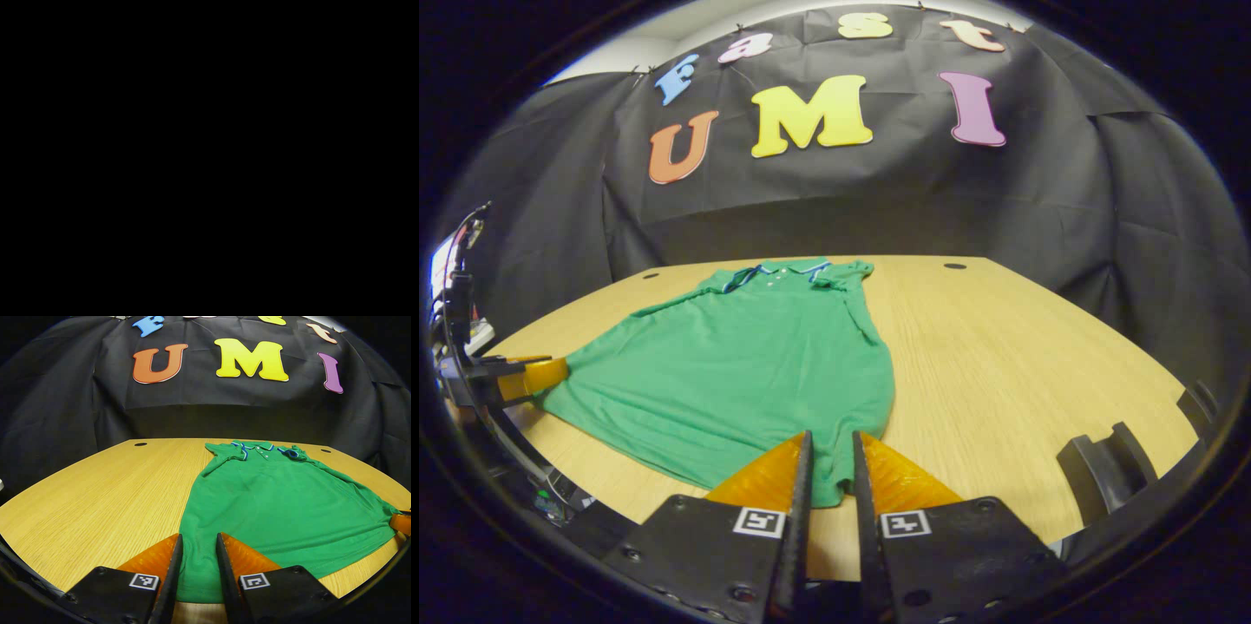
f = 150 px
[INFO] foreground pick, the point at (174, 408) vs the point at (202, 496): point at (202, 496)
[INFO] the green polo shirt seen at (276, 506) distance to camera (metres): 0.182
[INFO] straight-line distance the green polo shirt seen at (276, 506) to the point at (295, 429) (metres): 0.594
[INFO] distance from the point at (202, 496) to the wooden table seen at (97, 498) (metres): 0.182
[INFO] the point at (295, 429)/the point at (131, 497) farther from lens: point at (295, 429)
